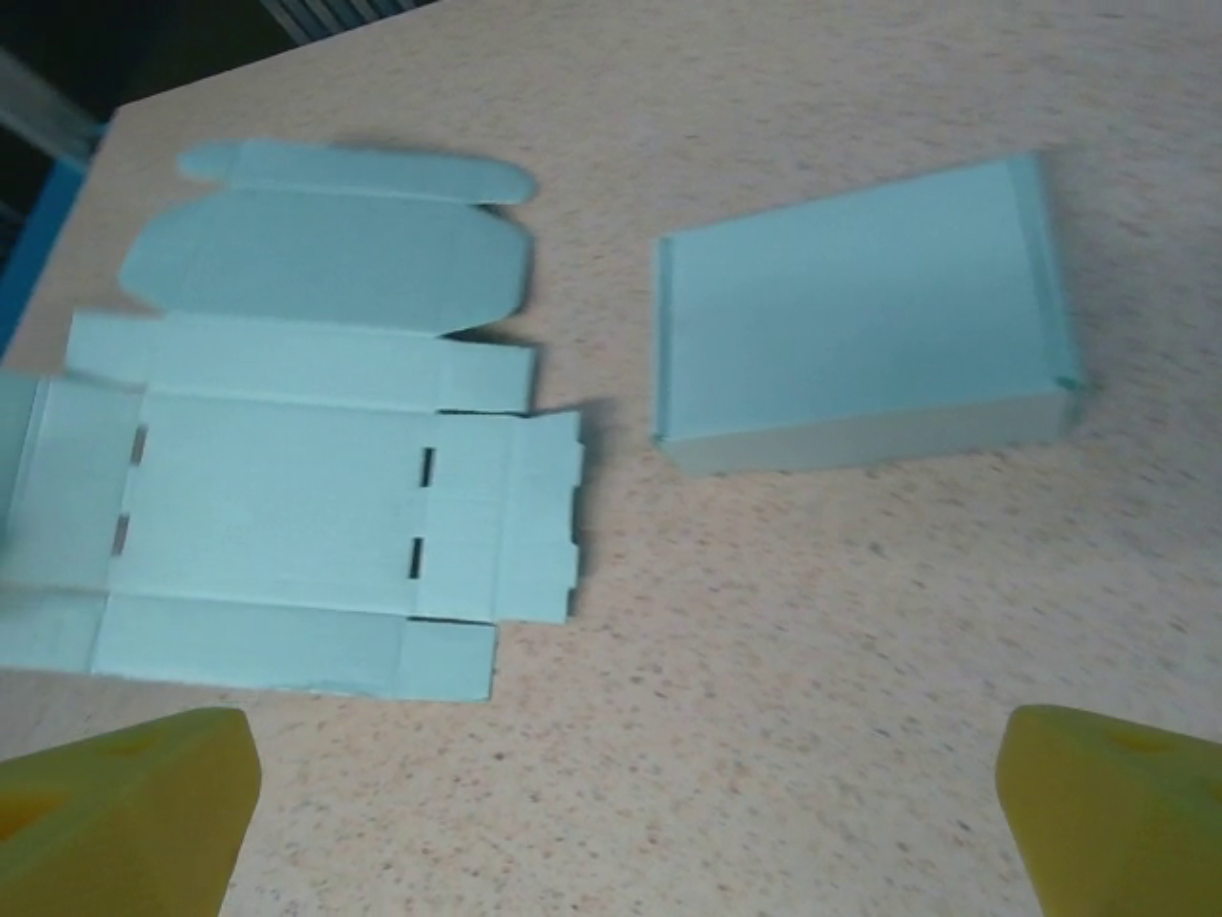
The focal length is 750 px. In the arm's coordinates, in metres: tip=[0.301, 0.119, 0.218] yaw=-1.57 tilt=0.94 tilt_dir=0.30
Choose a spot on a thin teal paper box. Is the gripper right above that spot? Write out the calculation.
Thin teal paper box: at (884, 323)
Where the gripper would land: (844, 780)
Offset right in the picture ≈ 0.041 m
Offset up in the picture ≈ 0.156 m
Picture right, in the arm's axes = (cos(yaw), sin(yaw)) = (cos(-1.57), sin(-1.57)) = (0.001, -1.000)
Picture up, in the arm's axes = (-sin(yaw), cos(yaw)) = (1.000, 0.001)
Move = offset right * picture right + offset up * picture up = 0.041 * (0.001, -1.000) + 0.156 * (1.000, 0.001) = (0.156, -0.041) m
Goal = tip + move = (0.301, 0.119) + (0.156, -0.041) = (0.457, 0.078) m
Length of the move = sqrt(0.156^2 + (-0.041)^2) = 0.161 m
Lined up (within 0.02 m)? 0.161 >= 0.02, so no
